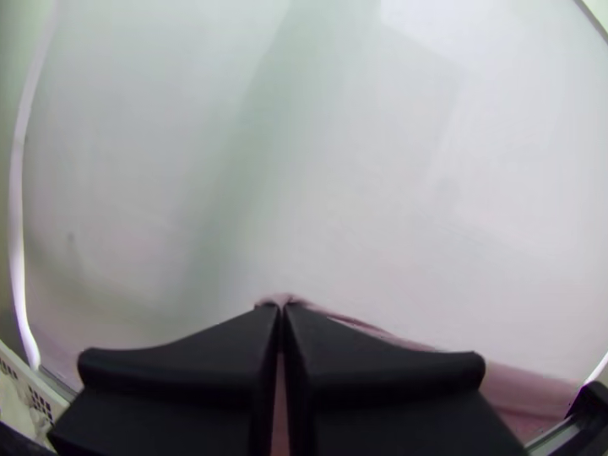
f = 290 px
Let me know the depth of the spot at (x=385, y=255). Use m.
Somewhere near 0.451 m.
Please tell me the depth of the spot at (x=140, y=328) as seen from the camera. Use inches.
It's 19.9 in away.
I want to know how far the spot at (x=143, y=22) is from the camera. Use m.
0.340 m, roughly.
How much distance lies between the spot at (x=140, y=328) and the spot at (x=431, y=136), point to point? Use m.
Looks like 0.640 m.
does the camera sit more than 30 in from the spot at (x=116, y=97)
Nope
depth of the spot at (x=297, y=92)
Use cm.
That's 38.4 cm.
